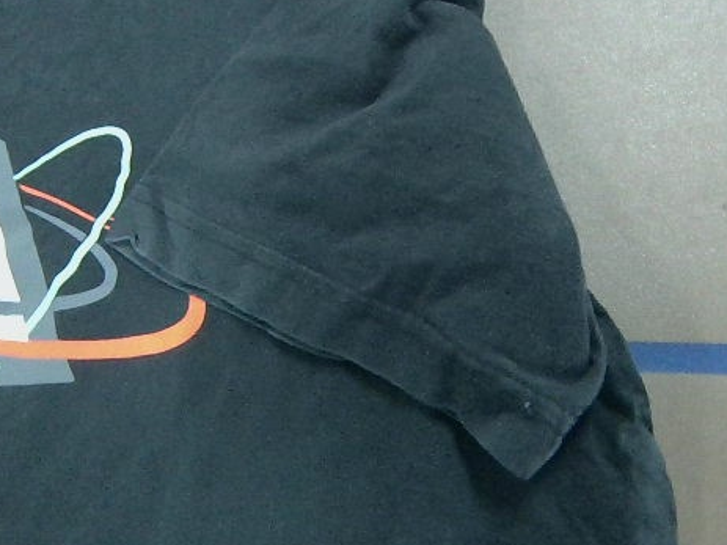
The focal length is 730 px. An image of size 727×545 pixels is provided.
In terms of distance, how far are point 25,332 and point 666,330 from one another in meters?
0.236

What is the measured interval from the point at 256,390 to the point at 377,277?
0.061 m

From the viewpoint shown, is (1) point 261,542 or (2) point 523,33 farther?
(2) point 523,33

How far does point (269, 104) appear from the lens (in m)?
0.273

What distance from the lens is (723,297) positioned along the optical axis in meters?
0.233

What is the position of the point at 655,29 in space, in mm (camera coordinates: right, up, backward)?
(106, 89, -261)

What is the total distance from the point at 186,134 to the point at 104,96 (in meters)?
0.050

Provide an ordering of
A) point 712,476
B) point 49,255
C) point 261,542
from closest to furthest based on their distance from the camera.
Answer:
1. point 712,476
2. point 261,542
3. point 49,255

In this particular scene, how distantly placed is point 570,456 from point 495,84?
0.123 meters

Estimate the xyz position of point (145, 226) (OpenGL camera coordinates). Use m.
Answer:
(-0.083, 0.017, -0.279)

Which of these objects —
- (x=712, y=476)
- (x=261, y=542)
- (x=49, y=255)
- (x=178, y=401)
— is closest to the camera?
(x=712, y=476)

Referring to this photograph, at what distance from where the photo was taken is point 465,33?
0.830 ft

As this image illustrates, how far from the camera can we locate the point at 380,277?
0.238 metres

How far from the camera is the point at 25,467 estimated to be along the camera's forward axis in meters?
0.271

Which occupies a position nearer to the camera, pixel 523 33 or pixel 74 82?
pixel 523 33

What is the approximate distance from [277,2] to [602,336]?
185 mm

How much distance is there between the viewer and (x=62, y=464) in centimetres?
26.8

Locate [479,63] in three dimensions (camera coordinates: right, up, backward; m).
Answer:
(0.040, 0.071, -0.246)

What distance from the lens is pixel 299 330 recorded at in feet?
0.831

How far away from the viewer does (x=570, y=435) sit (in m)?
0.222

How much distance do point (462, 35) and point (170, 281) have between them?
139 mm

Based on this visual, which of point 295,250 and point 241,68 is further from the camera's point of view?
point 241,68

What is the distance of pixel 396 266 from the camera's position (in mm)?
236
